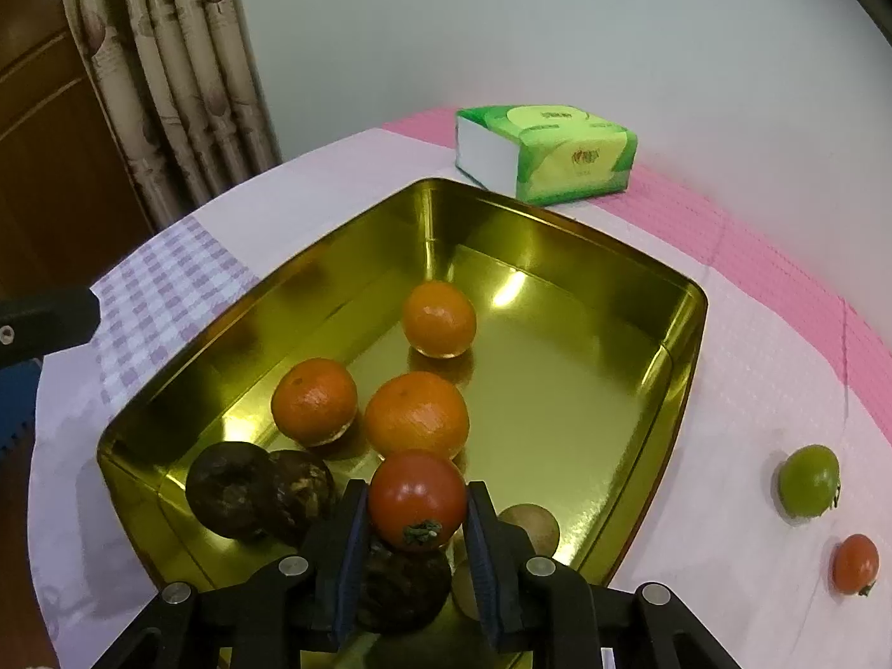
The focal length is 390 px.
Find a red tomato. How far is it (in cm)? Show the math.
Pixel: (418, 491)
Edge pixels: (417, 449), (417, 551)
Size in the image = 551 − 449 = 102 px
Real size ≈ 3.0 cm
Depth = focal length × real size / size in the image = 390 × 3.0 / 102 = 11.5 cm
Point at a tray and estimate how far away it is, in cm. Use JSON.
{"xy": [573, 379], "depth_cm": 18.8}
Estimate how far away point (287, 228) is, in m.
0.305
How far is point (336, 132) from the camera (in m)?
0.675
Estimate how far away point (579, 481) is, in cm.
15.8
